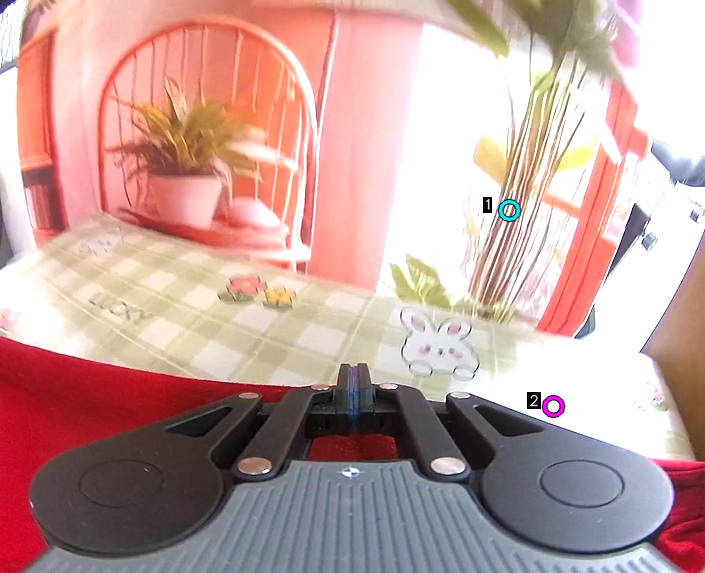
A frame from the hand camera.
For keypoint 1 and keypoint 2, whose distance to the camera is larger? Keypoint 1.
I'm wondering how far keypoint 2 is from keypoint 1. About 10.7 inches.
